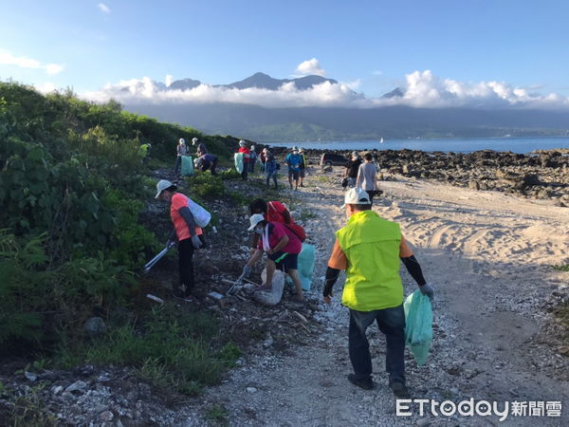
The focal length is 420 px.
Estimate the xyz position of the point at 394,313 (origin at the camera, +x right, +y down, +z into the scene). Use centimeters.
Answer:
(101, 91, 383)

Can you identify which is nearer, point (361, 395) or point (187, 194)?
point (361, 395)

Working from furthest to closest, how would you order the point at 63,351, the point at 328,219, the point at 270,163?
1. the point at 270,163
2. the point at 328,219
3. the point at 63,351

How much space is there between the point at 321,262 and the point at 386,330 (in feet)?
14.9

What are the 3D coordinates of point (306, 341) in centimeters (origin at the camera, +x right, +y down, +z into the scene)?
(28, 160, 525)

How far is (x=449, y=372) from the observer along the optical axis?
14.8 ft

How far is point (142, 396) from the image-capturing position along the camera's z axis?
3373 mm

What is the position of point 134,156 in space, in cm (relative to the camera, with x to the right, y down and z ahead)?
(-417, -159, 1165)

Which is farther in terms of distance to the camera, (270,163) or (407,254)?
(270,163)

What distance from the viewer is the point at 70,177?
5.59 meters

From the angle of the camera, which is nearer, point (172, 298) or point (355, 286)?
point (355, 286)

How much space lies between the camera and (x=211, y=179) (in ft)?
43.6

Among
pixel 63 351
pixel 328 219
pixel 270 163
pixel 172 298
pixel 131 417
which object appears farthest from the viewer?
pixel 270 163

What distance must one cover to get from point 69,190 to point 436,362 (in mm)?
5022

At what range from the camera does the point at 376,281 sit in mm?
3744

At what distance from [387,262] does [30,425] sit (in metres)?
2.94

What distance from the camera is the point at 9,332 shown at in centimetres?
376

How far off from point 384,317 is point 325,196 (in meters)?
12.3

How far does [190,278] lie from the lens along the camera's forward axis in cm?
578

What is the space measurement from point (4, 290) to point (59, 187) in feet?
6.68

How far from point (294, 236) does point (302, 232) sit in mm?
204

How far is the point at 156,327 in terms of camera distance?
183 inches

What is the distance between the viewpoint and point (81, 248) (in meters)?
5.37
